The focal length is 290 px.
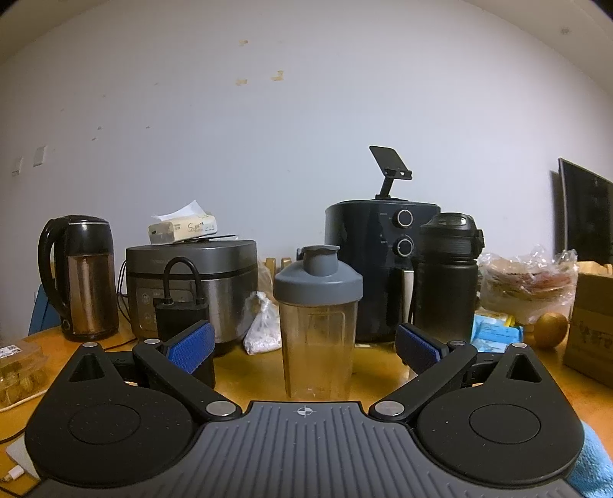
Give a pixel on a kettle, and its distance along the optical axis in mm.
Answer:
[81, 276], 462 mm

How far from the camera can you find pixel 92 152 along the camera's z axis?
2.888 ft

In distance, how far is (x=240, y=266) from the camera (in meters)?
0.50

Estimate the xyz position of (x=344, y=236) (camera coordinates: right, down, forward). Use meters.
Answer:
(0.080, -0.044, 0.566)

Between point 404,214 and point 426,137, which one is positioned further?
point 426,137

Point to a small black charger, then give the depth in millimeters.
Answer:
(180,318), 333 millimeters

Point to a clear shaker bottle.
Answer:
(317, 326)

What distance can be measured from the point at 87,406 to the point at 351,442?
2.55 inches

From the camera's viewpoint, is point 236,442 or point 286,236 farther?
point 286,236

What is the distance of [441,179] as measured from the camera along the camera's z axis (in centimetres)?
96.8

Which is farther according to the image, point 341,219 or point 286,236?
point 286,236

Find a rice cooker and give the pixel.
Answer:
(231, 298)

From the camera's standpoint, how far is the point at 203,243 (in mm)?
522

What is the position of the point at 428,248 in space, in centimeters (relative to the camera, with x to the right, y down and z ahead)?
(13.4, -1.1, 28.6)

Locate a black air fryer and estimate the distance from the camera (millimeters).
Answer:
(379, 264), 529 millimeters

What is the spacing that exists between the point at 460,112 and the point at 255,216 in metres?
0.95

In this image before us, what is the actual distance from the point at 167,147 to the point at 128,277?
2.171 feet

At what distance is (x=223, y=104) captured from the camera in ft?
2.96

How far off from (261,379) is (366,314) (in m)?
0.25

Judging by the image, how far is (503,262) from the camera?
559 mm

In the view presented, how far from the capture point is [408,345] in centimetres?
12.7

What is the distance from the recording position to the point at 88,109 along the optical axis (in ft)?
2.81
